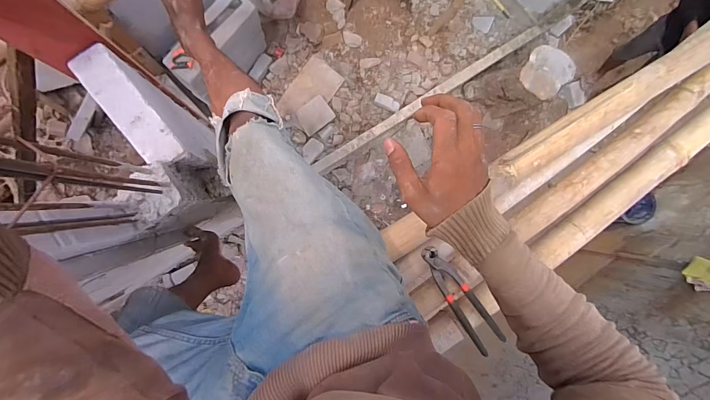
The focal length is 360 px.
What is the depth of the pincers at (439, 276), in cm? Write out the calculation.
Edges: (435, 248), (501, 341)
Physical size ~ 20.0 cm
Size in pixels = sqrt((501 - 435)**2 + (341 - 248)**2) = 114 px
Depth = focal length * physical size / size in pixels = 360 * 20.0 / 114 = 63.2 cm
